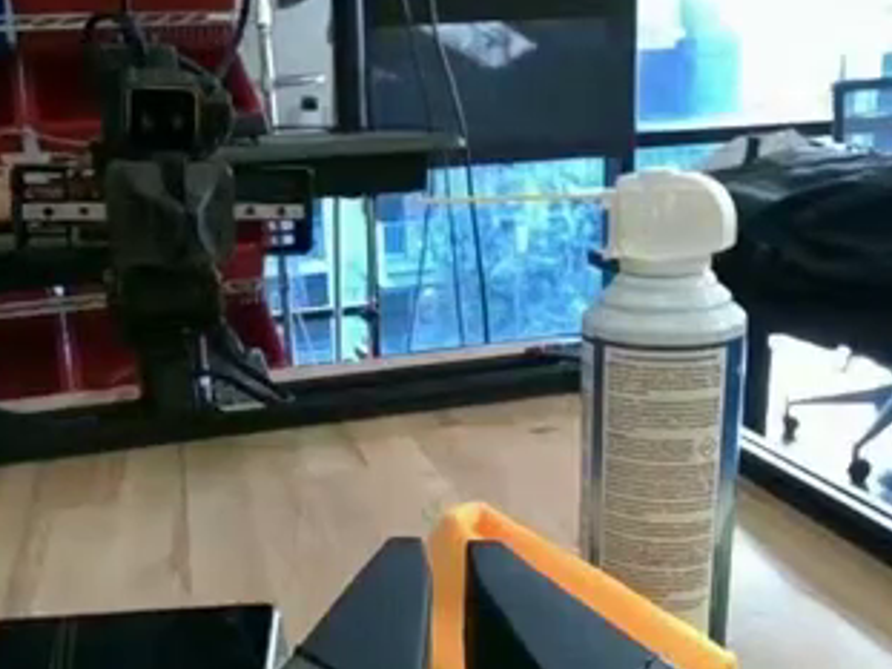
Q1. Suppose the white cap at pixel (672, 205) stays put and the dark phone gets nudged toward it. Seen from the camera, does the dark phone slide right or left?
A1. right

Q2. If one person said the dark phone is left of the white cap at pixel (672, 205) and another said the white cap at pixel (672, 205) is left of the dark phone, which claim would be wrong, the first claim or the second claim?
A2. the second claim

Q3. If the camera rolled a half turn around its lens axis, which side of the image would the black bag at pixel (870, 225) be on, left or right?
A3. left

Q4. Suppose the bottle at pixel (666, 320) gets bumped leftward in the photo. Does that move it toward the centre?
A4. yes

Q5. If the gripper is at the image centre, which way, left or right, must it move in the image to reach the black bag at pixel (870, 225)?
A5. right

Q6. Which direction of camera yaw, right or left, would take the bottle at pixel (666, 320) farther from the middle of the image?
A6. left

